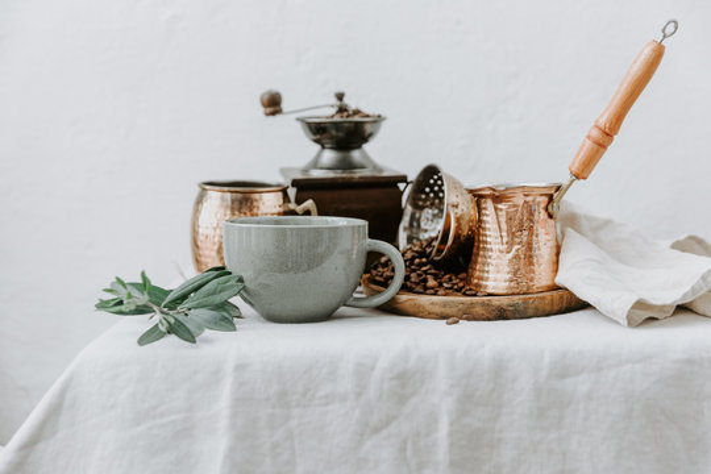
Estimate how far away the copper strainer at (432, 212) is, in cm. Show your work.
Edges: (435, 164), (436, 261)
Physical size ≈ 13.4 cm
Size in pixels = sqrt((436 - 435)^2 + (261 - 164)^2) = 97 px
Focal length ≈ 690 px
Depth = focal length * physical size / size in pixels = 690 * 13.4 / 97 = 95.3 cm
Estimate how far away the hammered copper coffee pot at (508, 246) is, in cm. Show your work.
Edges: (513, 185), (513, 295)
Physical size ≈ 11.9 cm
Size in pixels = 295 - 185 = 110 px
Depth = focal length * physical size / size in pixels = 690 * 11.9 / 110 = 74.6 cm
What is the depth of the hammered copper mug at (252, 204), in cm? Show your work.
Edges: (193, 266), (314, 201)
Physical size ≈ 16.9 cm
Size in pixels = sqrt((314 - 193)^2 + (266 - 201)^2) = 137 px
Depth = focal length * physical size / size in pixels = 690 * 16.9 / 137 = 85.1 cm
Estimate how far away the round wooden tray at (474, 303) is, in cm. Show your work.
Edges: (363, 291), (586, 306)
Physical size ≈ 23.7 cm
Size in pixels = sqrt((586 - 363)^2 + (306 - 291)^2) = 224 px
Depth = focal length * physical size / size in pixels = 690 * 23.7 / 224 = 73.0 cm
